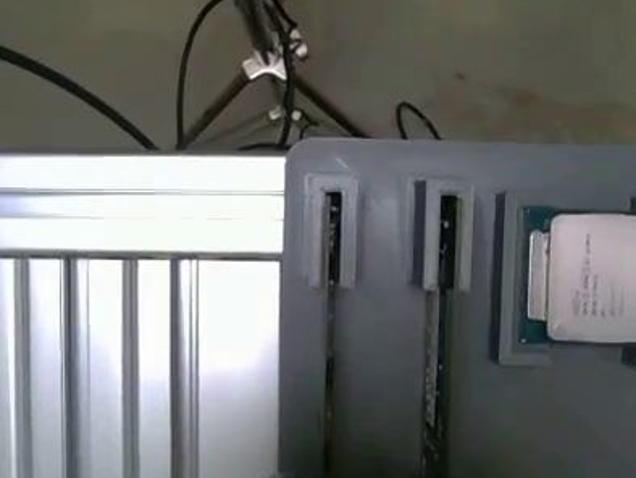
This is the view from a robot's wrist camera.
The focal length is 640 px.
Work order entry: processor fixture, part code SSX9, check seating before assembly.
distance from camera to the grey tray at [569, 473]? Roughly is fine.

Approximately 22 cm

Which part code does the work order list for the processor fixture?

The work order lists part code SSX9.

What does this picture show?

It shows a grey holder with computer parts slotted into it, beside a shiny ribbed metal surface, with cables and a tripod stand on the floor behind.

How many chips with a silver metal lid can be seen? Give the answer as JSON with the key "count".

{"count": 1}

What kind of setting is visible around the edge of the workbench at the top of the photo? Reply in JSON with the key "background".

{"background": "plain floor with black cables and tripod legs"}

I need the actual distance from the ram at [444, 346] to the point at [368, 372], not the on-screen one. Roughly is fine.

Approximately 3 cm

